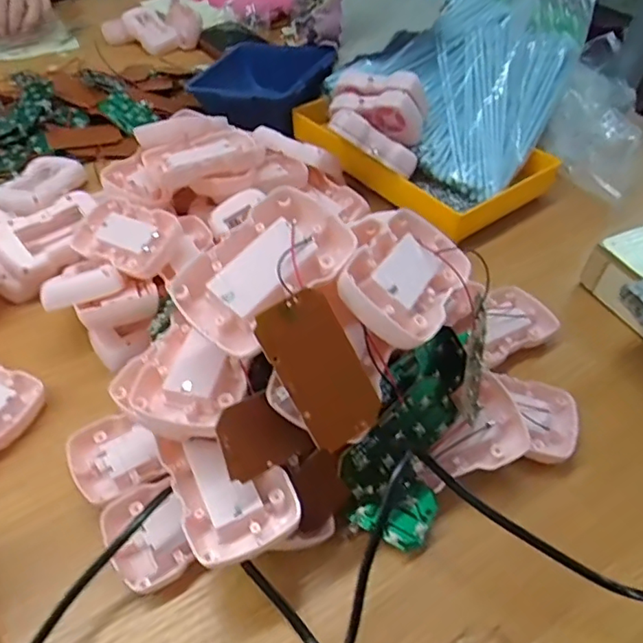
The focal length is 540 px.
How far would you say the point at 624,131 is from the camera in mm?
532

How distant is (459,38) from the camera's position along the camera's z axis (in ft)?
1.764

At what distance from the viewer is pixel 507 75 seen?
0.515m

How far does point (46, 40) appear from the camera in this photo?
2.570 ft

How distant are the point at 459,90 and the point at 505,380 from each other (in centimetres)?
30.5

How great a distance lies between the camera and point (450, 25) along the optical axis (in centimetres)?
53.5

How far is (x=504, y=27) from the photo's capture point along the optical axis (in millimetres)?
523

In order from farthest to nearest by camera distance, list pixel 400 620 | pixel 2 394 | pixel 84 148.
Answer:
pixel 84 148 > pixel 2 394 > pixel 400 620

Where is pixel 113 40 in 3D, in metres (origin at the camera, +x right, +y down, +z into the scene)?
(-0.296, -0.401, 0.770)

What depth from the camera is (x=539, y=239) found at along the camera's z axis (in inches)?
18.82

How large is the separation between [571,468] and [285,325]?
0.219 m

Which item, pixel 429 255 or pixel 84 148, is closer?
pixel 429 255

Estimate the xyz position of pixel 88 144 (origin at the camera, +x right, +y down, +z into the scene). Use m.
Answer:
(-0.251, -0.191, 0.584)

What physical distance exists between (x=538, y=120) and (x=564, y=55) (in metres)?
0.082

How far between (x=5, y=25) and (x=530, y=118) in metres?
0.696

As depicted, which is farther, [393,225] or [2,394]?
[2,394]

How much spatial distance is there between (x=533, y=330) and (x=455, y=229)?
4.23 inches

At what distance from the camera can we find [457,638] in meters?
0.276

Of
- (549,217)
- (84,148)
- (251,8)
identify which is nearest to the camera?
(549,217)

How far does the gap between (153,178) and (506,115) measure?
1.080ft

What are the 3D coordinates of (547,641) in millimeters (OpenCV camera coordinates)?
(116, 164, 277)

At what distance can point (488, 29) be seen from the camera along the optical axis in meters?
0.526

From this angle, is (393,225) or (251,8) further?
(251,8)
